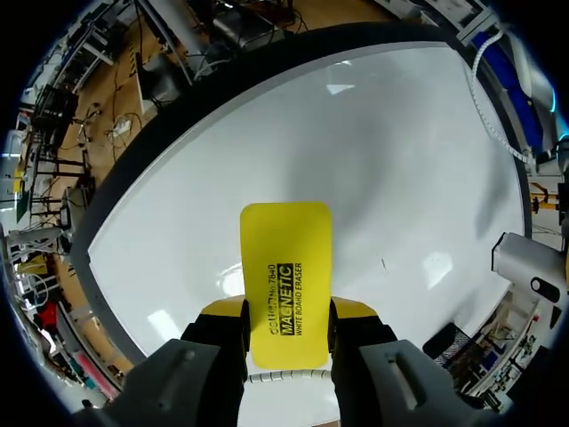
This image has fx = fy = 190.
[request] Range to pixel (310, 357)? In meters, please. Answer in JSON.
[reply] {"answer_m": 0.09}
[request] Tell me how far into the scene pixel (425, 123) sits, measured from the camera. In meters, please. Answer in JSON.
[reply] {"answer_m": 0.17}
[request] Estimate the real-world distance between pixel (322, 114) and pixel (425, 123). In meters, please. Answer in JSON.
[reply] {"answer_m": 0.14}
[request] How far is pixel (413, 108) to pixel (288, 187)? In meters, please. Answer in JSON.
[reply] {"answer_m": 0.19}
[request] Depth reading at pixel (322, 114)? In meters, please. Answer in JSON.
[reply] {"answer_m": 0.17}
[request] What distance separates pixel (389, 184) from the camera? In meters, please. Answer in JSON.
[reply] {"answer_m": 0.18}
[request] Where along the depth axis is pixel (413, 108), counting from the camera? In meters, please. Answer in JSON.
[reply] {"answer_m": 0.17}
